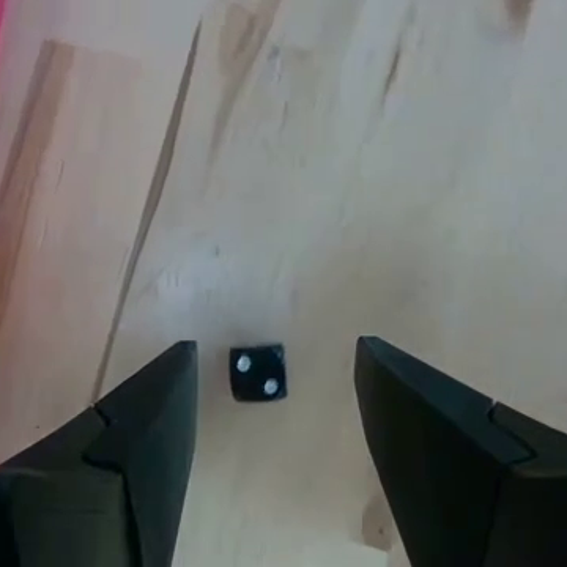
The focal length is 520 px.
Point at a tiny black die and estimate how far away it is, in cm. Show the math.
Position in the image: (257, 374)
Endpoints: (231, 376), (286, 371)
Apparent span = √((286 − 231)² + (376 − 371)²) = 55 px
True span ≈ 1.3 cm
Depth = focal length × true span / apparent span = 520 × 1.3 / 55 = 12.3 cm
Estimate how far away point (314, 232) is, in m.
0.14
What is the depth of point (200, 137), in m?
0.14
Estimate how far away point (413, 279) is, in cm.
13.6
